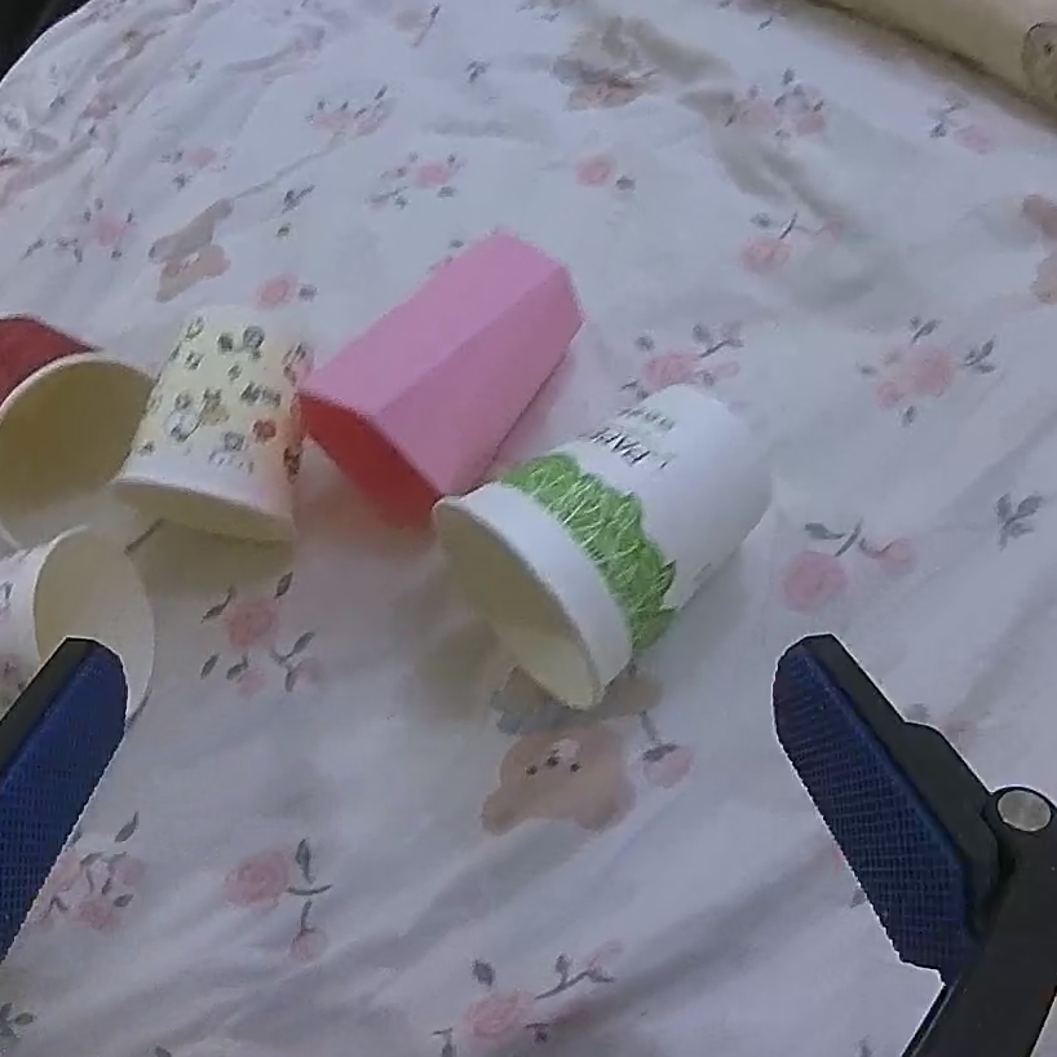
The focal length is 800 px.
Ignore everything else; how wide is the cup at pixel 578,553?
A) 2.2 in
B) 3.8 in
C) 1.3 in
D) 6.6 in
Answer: A
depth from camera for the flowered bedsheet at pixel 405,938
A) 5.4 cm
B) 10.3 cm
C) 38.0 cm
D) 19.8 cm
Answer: D
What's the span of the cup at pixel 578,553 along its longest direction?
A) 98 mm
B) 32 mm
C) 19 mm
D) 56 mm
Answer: A
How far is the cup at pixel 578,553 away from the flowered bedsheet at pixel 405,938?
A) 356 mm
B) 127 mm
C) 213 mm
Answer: B
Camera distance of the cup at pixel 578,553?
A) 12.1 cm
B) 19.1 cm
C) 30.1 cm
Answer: B
